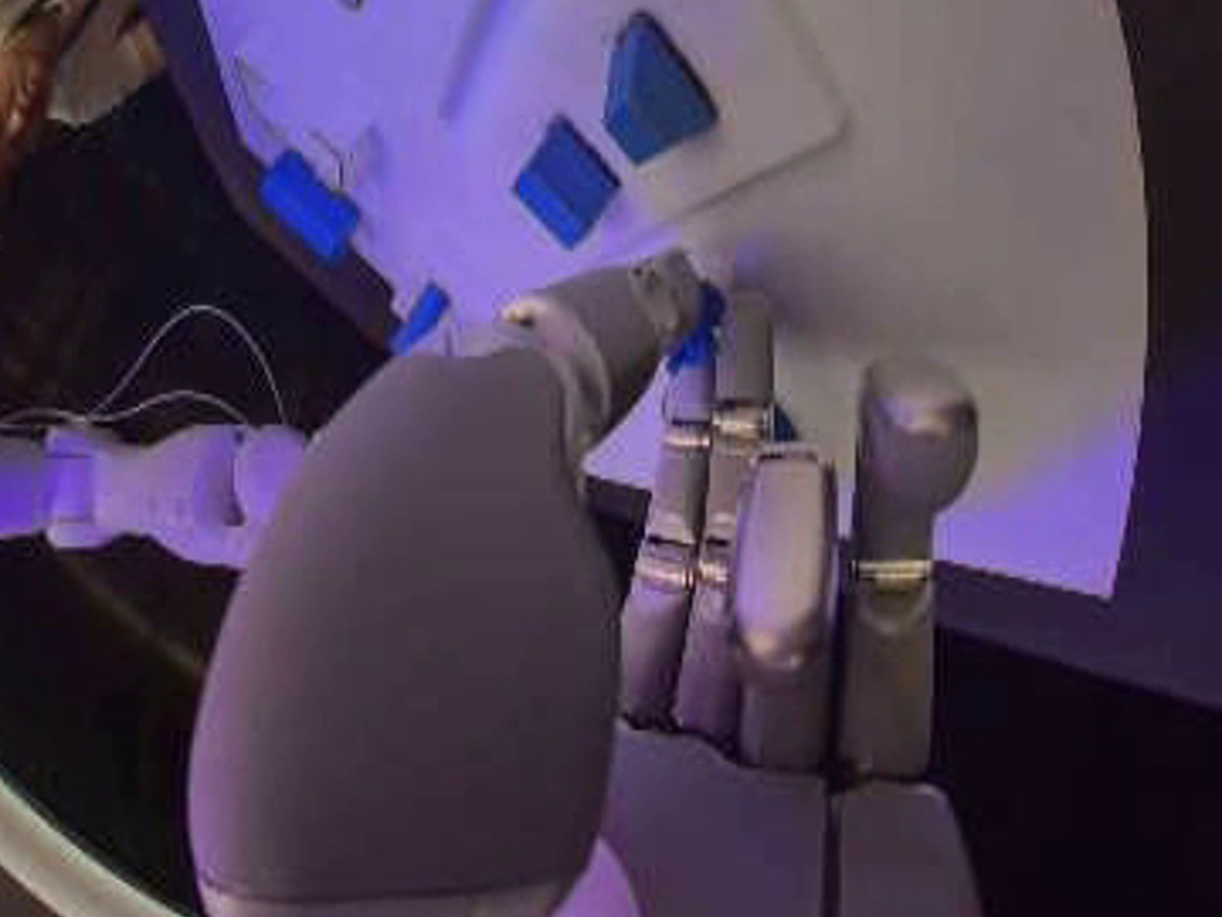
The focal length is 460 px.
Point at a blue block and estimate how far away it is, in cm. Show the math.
Position in the image: (656, 100)
Edge pixels: (615, 45), (679, 141)
Span in pixels = √((679 - 615)² + (141 - 45)²) = 115 px
True span ≈ 2.0 cm
Depth = focal length × true span / span in pixels = 460 × 2.0 / 115 = 8.0 cm
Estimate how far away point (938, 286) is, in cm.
8.2
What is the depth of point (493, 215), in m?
0.165
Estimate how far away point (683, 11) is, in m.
0.067
